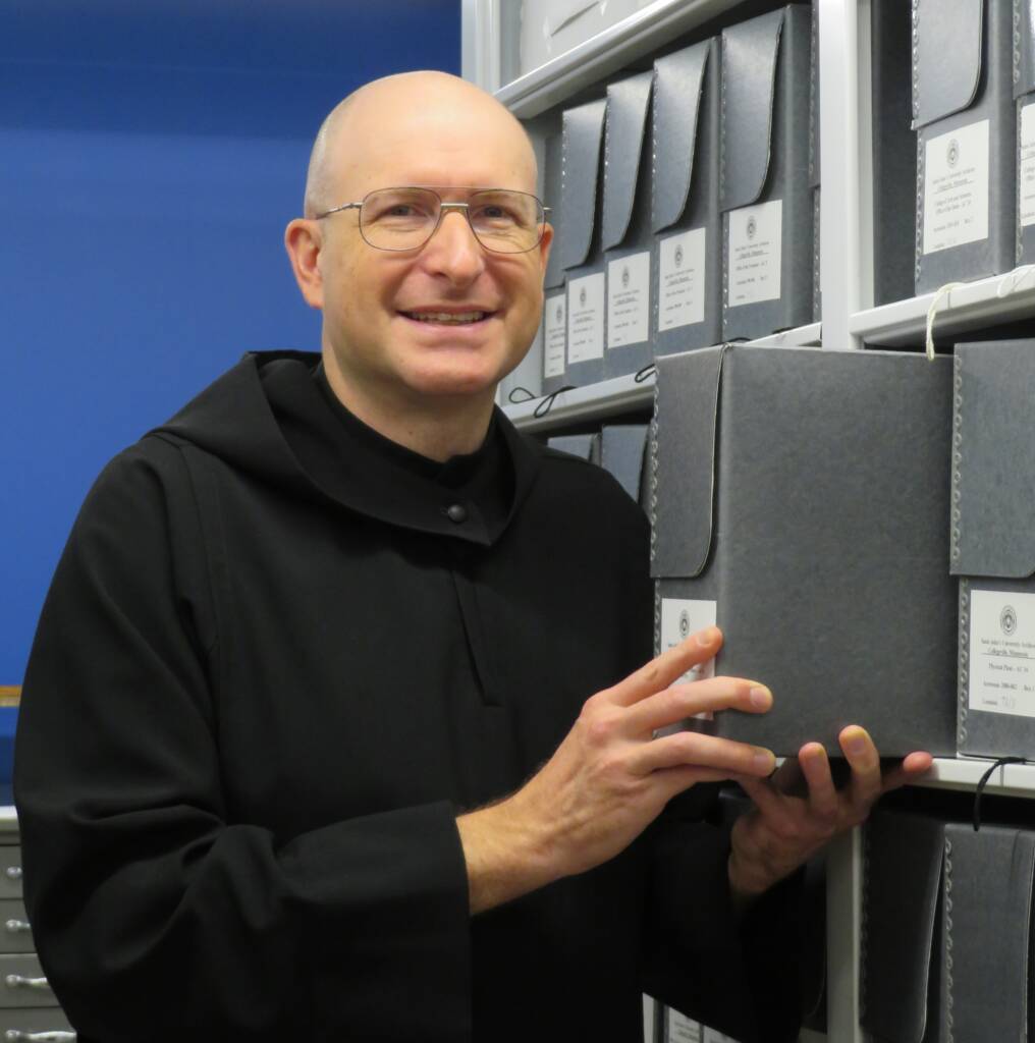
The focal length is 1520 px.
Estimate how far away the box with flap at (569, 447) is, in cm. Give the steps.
Edges: (547, 445), (598, 445)
Actual size ≈ 6.2 cm
Apparent size = 598 - 547 = 51 px
Distance from the camera = focal length · actual size / apparent size = 1520 · 6.2 / 51 = 184.8 cm
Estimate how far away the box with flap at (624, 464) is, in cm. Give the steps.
Edges: (645, 424), (636, 502)
Actual size ≈ 8.9 cm
Apparent size = √((645 - 636)² + (502 - 424)²) = 79 px
Distance from the camera = focal length · actual size / apparent size = 1520 · 8.9 / 79 = 171.2 cm
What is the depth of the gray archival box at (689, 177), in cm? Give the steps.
Edges: (685, 48), (685, 352)
Actual size ≈ 32.7 cm
Apparent size = 352 - 48 = 304 px
Distance from the camera = focal length · actual size / apparent size = 1520 · 32.7 / 304 = 163.5 cm
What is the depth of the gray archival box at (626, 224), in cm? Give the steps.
Edges: (626, 77), (624, 374)
Actual size ≈ 34.3 cm
Apparent size = √((626 - 624)² + (374 - 77)²) = 297 px
Distance from the camera = focal length · actual size / apparent size = 1520 · 34.3 / 297 = 175.5 cm
